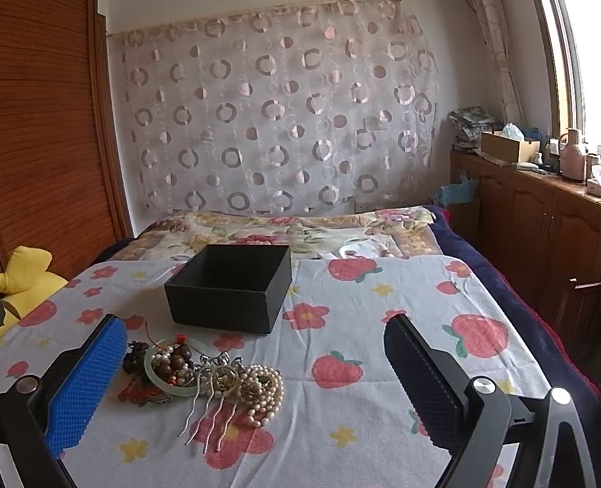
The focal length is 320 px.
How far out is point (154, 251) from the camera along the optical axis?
3.829ft

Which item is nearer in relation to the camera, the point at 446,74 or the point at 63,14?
the point at 63,14

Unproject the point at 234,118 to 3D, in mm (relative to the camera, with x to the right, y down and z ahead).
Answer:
(-443, -867, 2045)

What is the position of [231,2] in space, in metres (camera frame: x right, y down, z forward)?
(-0.427, -1.697, 1.732)

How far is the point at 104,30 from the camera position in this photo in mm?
1680

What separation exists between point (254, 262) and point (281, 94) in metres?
1.856

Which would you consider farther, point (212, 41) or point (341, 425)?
point (212, 41)

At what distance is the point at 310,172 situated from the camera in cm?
219.2

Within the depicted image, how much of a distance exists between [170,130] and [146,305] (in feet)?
6.642

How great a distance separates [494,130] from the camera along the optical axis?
1754 mm

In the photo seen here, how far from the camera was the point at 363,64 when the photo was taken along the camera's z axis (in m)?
1.888

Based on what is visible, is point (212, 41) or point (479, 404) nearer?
point (479, 404)

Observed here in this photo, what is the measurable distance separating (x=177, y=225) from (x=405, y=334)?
1461mm

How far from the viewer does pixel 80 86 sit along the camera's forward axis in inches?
38.86

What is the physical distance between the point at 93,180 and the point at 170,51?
1.313m

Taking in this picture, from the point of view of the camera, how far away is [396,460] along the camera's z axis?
19.2 cm

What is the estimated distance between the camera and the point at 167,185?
2.222m
